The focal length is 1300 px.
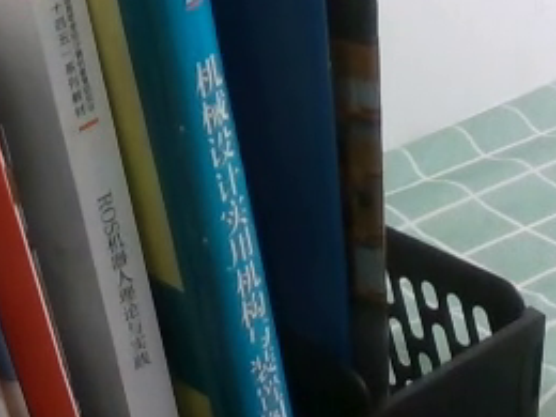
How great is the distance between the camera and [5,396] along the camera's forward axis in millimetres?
359

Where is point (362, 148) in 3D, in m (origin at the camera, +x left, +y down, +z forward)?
(-0.027, -0.019, 0.417)

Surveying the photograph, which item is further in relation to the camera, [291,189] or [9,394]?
[291,189]

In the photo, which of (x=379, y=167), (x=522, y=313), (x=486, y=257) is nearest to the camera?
(x=379, y=167)

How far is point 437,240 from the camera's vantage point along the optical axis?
2.420 ft

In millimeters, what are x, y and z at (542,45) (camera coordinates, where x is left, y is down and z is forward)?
(-177, -110, 895)

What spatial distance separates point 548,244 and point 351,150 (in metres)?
0.34

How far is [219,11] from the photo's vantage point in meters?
0.41

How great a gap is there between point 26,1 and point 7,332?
0.09 metres

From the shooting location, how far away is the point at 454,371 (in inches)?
18.39

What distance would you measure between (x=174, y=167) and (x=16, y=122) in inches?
1.77

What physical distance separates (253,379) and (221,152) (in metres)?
0.08

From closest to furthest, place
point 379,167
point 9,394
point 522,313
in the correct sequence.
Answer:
point 9,394 < point 379,167 < point 522,313

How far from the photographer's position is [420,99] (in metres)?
0.83

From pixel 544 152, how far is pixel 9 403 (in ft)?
1.76

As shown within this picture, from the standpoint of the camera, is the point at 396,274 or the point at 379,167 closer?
the point at 379,167

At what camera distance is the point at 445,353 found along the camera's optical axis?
559mm

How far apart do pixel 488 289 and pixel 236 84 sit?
15.4cm

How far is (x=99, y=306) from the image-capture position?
381 mm

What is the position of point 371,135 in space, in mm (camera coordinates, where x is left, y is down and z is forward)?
(-29, -23, 414)

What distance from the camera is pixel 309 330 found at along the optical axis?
0.46 metres

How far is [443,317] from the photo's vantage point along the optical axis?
538mm

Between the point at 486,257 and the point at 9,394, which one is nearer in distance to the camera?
the point at 9,394
